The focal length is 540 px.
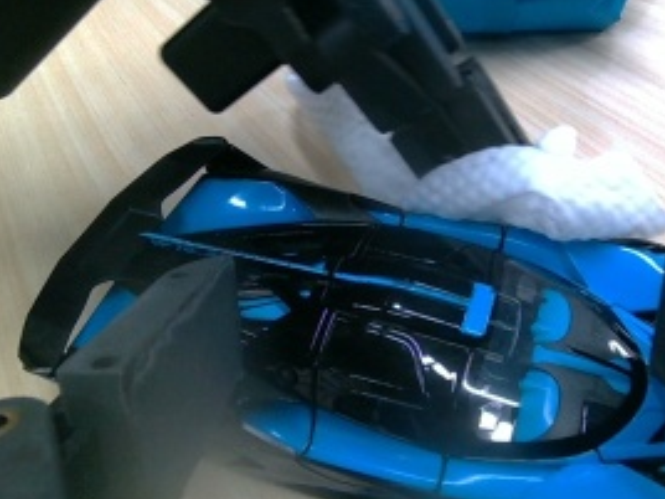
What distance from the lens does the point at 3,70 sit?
14.2 centimetres

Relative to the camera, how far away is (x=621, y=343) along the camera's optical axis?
3.61 inches

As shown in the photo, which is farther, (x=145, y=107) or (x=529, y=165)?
(x=145, y=107)

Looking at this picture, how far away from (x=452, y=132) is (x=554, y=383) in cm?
5.6

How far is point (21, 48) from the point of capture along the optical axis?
0.454 ft

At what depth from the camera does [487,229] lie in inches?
4.55

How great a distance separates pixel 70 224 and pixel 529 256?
0.145 metres

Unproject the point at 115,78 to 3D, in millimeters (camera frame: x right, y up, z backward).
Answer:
(-90, 73, -241)

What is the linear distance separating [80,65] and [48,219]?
3.91 inches

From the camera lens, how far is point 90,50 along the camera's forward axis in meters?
0.262

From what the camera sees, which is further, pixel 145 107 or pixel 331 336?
pixel 145 107

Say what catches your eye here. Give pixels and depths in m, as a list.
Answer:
- blue toy car [423, 366]: 0.094 m

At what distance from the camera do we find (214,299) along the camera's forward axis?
8.0cm

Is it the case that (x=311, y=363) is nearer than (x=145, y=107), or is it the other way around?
(x=311, y=363)

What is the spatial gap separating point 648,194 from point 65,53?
0.850 ft

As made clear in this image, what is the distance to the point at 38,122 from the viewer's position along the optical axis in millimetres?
227

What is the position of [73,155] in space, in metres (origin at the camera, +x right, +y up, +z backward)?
(-0.093, 0.034, -0.209)

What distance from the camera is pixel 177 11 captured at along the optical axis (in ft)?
0.908
